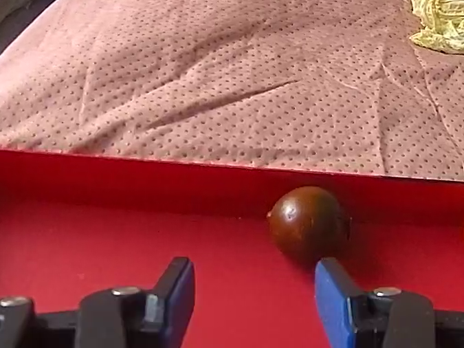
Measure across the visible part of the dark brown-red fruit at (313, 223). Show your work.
Real span ≈ 3.7 cm
Opposite edges: (277, 247), (341, 206)
Span in the image = √((341 - 277)² + (247 - 206)²) = 76 px
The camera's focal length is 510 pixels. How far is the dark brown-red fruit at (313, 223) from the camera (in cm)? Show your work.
Depth = focal length · real span / span in the image = 510 · 3.7 / 76 = 24.8 cm
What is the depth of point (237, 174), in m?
0.258
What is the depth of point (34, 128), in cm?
29.9
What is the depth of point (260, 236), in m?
0.263
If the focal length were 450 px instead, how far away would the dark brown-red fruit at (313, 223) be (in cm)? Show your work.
Depth = focal length · real span / span in the image = 450 · 3.7 / 76 = 21.9 cm
